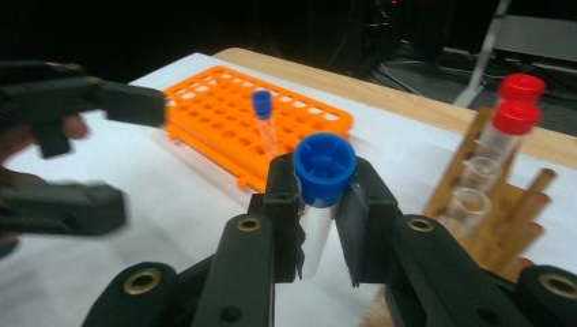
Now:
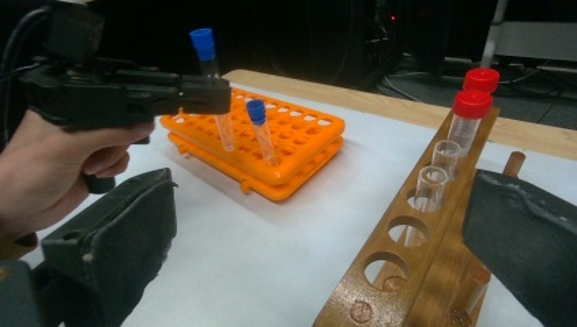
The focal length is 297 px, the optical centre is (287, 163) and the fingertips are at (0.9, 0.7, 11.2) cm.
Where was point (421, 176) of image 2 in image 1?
[459, 201]
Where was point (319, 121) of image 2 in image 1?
[325, 115]
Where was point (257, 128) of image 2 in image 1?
[260, 120]
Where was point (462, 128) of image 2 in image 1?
[494, 141]
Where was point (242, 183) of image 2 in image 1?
[240, 178]
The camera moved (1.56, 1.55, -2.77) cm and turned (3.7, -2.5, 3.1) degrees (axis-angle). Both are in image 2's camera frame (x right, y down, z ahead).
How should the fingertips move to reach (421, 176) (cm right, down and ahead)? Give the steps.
In image 1: (459, 201)
Lens distortion: small
Corrected for the turn = (459, 201) rotated by (-3.7, 2.5, -3.1) degrees = (481, 212)
Shift in x = 481 - 421 = 60 px
Pixels from centre = 481 - 287 = 194 px
Depth = (focal length × move right - pixels from centre × move ahead) / shift = (297 × 1.56 - 194 × (-2.77)) / 60 = (463.32 - (-537.38)) / 60 = 1000.7 / 60 = 16.7 cm
Right of the camera = (x - centre x) × depth / focal length = (421 - 287) × 16.7 / 297 = 7.5 cm
Down from the camera = (y - centre y) × depth / focal length = (176 - 163) × 16.7 / 297 = 0.7 cm
Offset = (right, down, depth) - fingertips = (7.5, 0.7, 16.7) - (0.9, 0.7, 11.2) = (6.6, 0.0, 5.5) cm
Between the fingers? no
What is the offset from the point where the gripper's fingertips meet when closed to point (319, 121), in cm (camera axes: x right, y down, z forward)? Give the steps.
In image 1: (325, 115)
Lens distortion: small
Corrected for the turn = (325, 115) rotated by (-3.7, 2.5, -3.1) degrees = (336, 132)
Shift in x = 336 - 319 = 17 px
Pixels from centre = 336 - 287 = 49 px
Depth = (focal length × move right - pixels from centre × move ahead) / shift = (297 × 1.56 - 49 × (-2.77)) / 17 = (463.32 - (-135.73)) / 17 = 599.05 / 17 = 35.2 cm
Right of the camera = (x - centre x) × depth / focal length = (319 - 287) × 35.2 / 297 = 3.8 cm
Down from the camera = (y - centre y) × depth / focal length = (121 - 163) × 35.2 / 297 = -5.0 cm
Offset = (right, down, depth) - fingertips = (3.8, -5.0, 35.2) - (0.9, 0.7, 11.2) = (2.9, -5.7, 24.0) cm
Between the fingers? no
